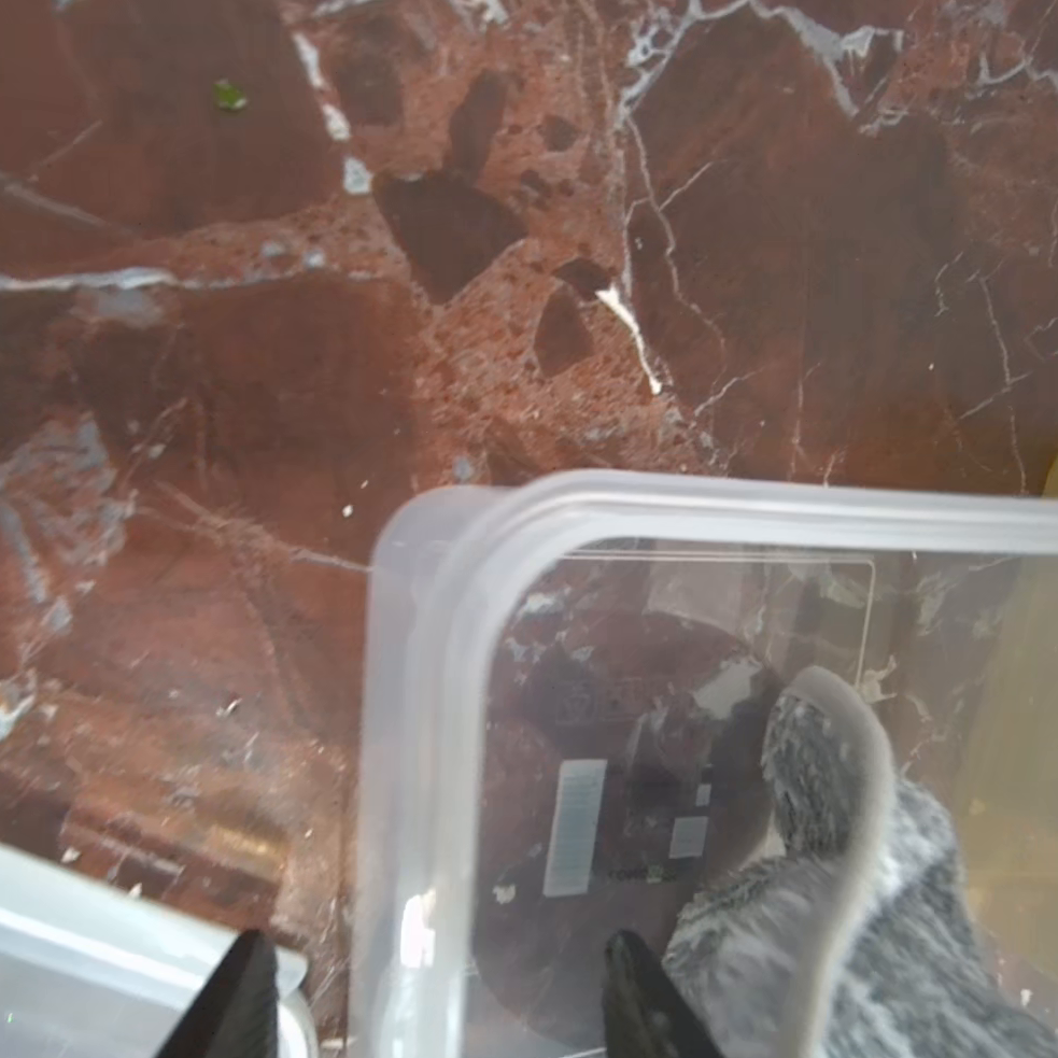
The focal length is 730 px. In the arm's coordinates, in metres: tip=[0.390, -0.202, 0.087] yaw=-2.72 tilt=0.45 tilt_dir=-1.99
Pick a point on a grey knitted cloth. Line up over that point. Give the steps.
Grey knitted cloth: at (835, 940)
Spot straight below the gripper: (337, 746)
Error right in the image: about 0.077 m
Error up in the image: about -0.020 m
Image right, in the arm's axes = (cos(yaw), sin(yaw)) = (cos(-2.72), sin(-2.72)) = (-0.912, -0.409)
Image up, in the arm's axes = (-sin(yaw), cos(yaw)) = (0.409, -0.912)
Move = error right * image right + error up * image up = 0.077 * (-0.912, -0.409) + (-0.020) * (0.409, -0.912) = (-0.078, -0.013) m
New position = tip + move = (0.390, -0.202) + (-0.078, -0.013) = (0.312, -0.215) m
Distance to move = sqrt((-0.078)^2 + (-0.013)^2) = 0.079 m
Lined up to begin with (within 0.02 m)? 0.079 >= 0.02, so no
